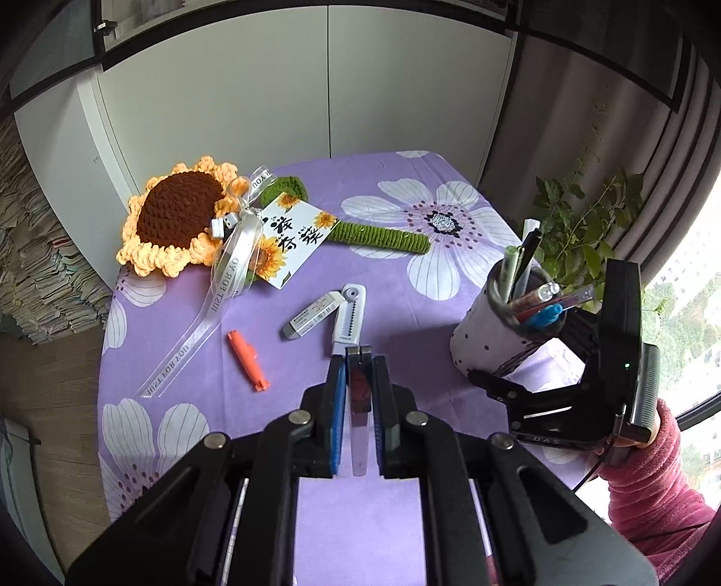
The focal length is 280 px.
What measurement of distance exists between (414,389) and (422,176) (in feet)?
1.161

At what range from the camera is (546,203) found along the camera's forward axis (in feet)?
1.632

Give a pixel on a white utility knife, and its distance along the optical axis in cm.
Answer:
(348, 316), 26.0 cm

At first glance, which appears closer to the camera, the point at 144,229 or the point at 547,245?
the point at 144,229

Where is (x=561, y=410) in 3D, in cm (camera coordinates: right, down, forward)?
(14.9, 8.7, 15.4)

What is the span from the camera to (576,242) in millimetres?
528

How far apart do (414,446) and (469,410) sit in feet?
0.596

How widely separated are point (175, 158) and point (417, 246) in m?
0.608

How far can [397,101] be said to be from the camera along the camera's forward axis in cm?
58.0

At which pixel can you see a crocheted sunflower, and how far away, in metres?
[180,217], 0.270 metres

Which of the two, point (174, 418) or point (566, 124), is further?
point (566, 124)

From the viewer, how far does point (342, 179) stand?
417mm

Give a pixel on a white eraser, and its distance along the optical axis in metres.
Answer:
(311,316), 0.255 metres

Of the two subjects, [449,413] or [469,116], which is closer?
[449,413]

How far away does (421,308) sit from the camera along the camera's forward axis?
0.284 m

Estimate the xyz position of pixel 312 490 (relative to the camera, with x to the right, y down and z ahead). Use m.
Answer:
(-0.040, 0.157, 0.179)

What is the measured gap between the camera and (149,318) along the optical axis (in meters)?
0.261

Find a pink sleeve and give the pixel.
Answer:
[654,487]

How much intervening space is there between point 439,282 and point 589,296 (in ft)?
0.604

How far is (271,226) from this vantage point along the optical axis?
0.302 meters

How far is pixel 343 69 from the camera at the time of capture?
0.474 meters
